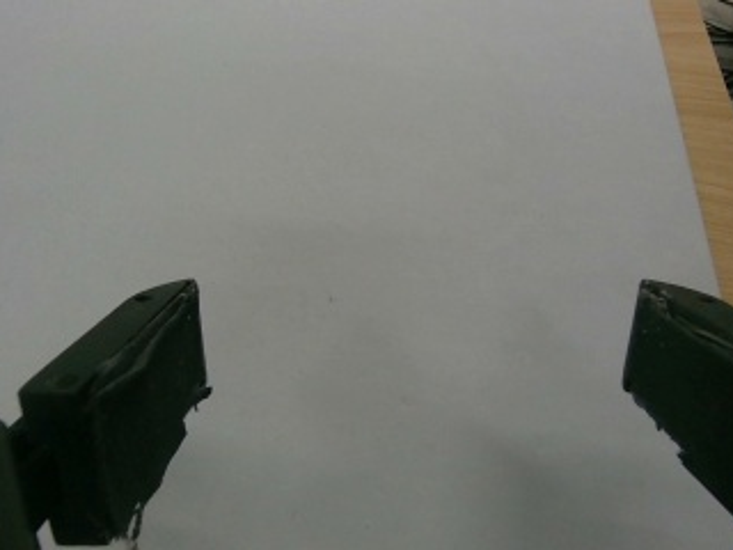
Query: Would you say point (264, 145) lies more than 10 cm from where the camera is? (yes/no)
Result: Yes
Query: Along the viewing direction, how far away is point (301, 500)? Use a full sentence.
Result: In this image, the depth of point (301, 500) is roughly 12.0 cm.
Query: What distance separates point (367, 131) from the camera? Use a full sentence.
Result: The distance from the camera to point (367, 131) is 19.5 cm.
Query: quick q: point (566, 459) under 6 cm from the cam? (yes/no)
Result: No
